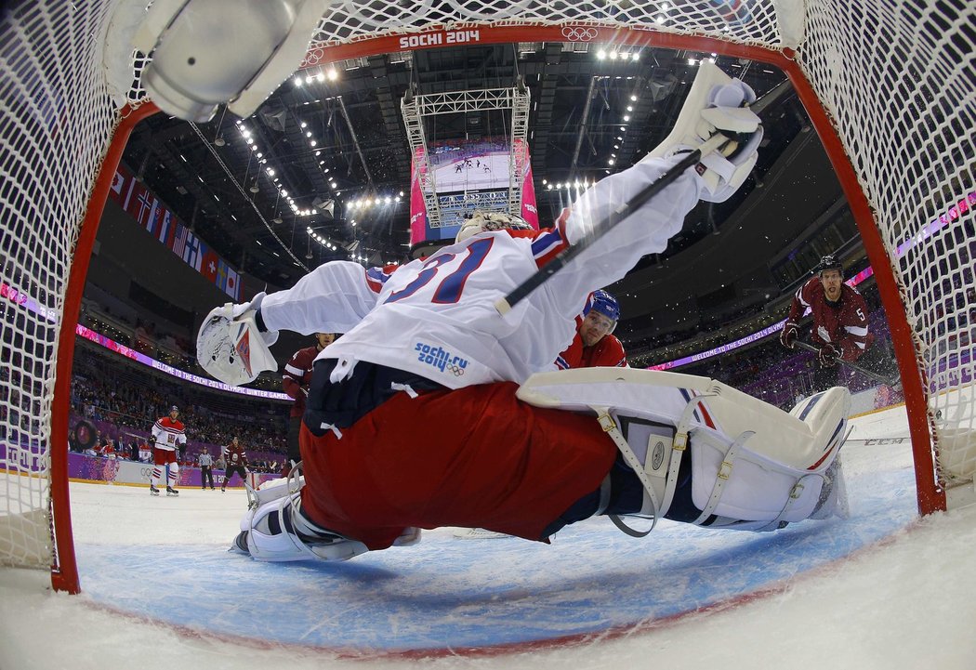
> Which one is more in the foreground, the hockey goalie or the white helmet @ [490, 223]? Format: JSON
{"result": "hockey goalie"}
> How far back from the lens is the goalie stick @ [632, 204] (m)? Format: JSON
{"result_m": 1.41}
